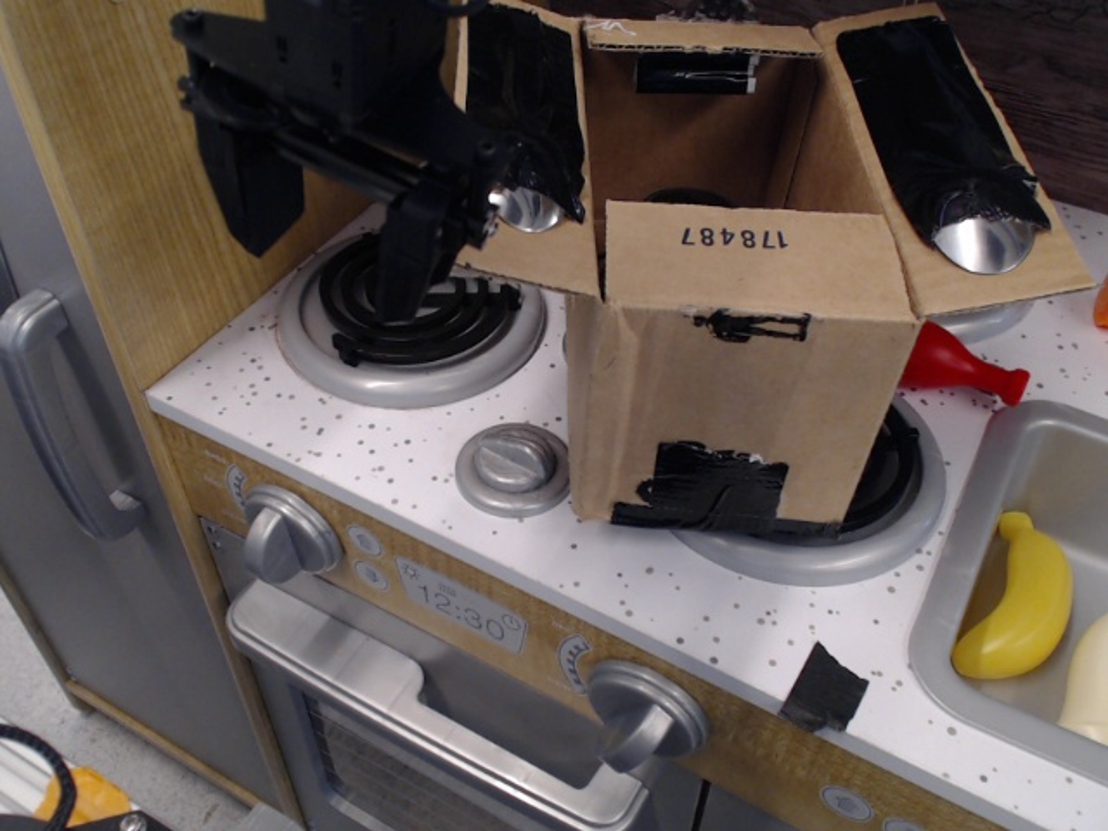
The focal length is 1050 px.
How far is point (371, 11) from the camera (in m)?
0.25
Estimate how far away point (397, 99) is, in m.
0.28
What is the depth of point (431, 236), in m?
0.28
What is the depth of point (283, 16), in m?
0.25
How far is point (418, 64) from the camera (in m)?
0.28
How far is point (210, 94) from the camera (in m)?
0.29
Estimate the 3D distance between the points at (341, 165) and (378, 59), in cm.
3.8
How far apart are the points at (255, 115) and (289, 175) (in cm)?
3.3
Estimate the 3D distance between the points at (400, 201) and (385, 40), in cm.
4.1
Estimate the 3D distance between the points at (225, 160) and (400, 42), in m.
0.07
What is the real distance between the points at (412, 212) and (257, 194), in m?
0.06
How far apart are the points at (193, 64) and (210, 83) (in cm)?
0.8
